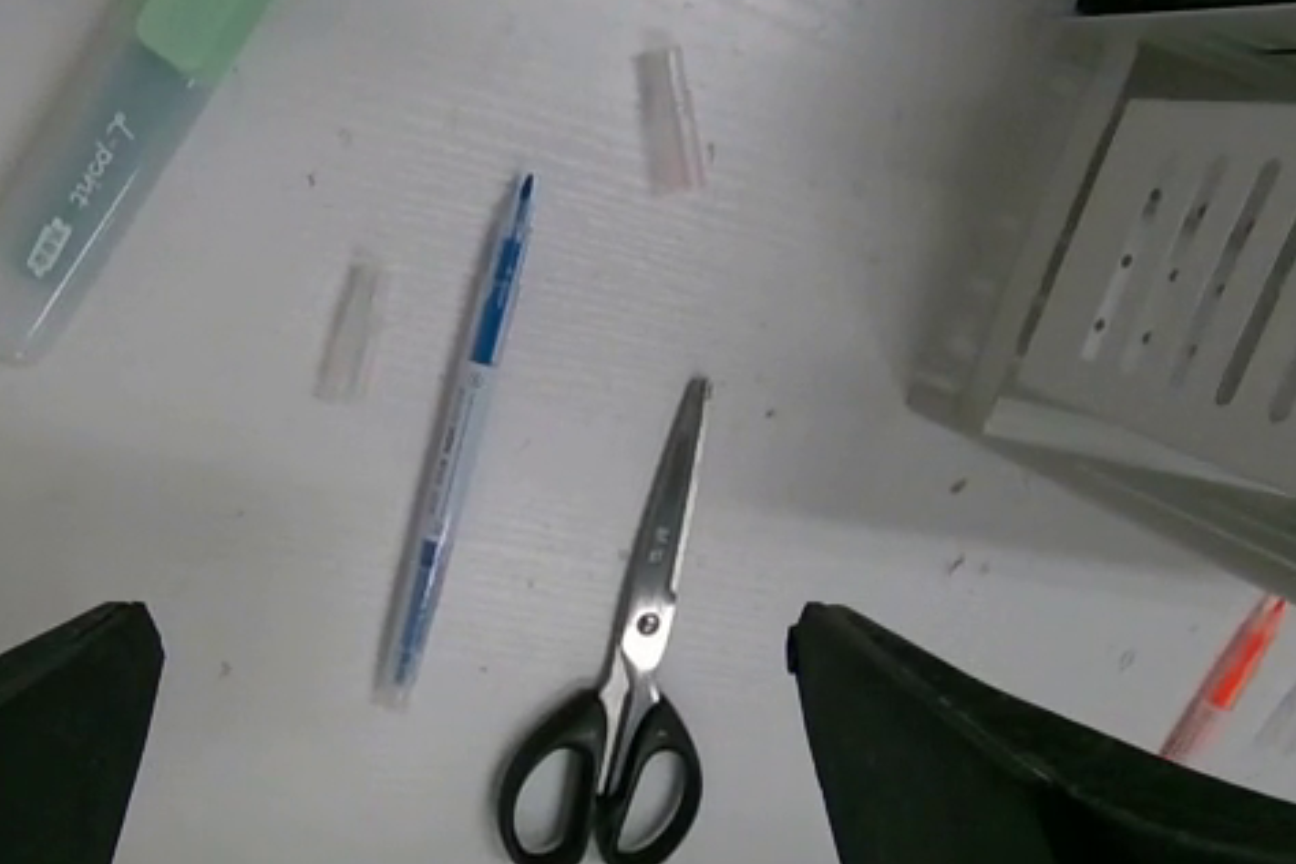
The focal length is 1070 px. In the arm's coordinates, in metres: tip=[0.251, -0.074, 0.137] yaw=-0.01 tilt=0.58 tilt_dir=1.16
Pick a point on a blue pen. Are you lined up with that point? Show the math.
Blue pen: pixel (463, 425)
Spot straight below the gripper: (365, 398)
Error right in the image: about 0.025 m
Error up in the image: about -0.009 m
Image right, in the arm's axes = (cos(yaw), sin(yaw)) = (cos(-0.01), sin(-0.01)) = (1.000, -0.010)
Image up, in the arm's axes = (-sin(yaw), cos(yaw)) = (0.010, 1.000)
Move = error right * image right + error up * image up = 0.025 * (1.000, -0.010) + (-0.009) * (0.010, 1.000) = (0.025, -0.009) m
Target = tip + move = (0.251, -0.074) + (0.025, -0.009) = (0.276, -0.083) m
Distance to move = sqrt(0.025^2 + (-0.009)^2) = 0.027 m
Lined up (within 0.02 m)? 0.027 >= 0.02, so no
